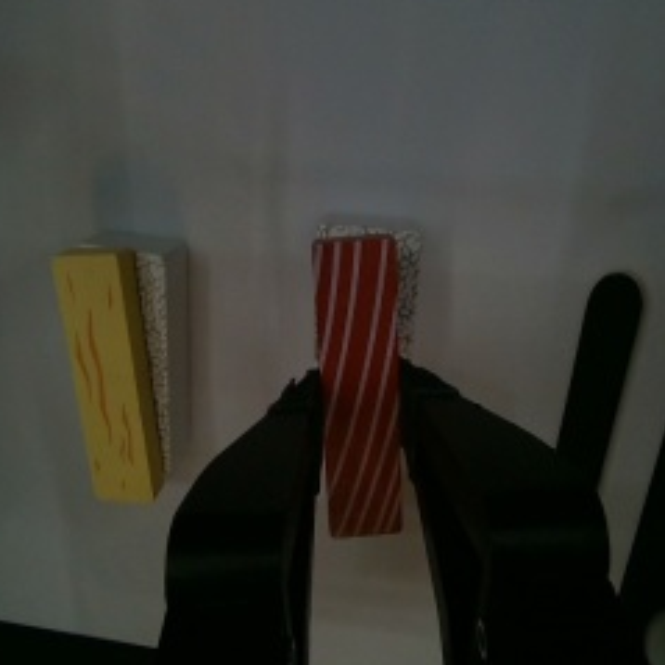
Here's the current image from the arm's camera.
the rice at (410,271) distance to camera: 16.7 centimetres.
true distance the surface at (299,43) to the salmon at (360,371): 9.6 centimetres.
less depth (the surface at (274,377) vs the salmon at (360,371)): The salmon at (360,371).
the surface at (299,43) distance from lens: 16.1 centimetres.
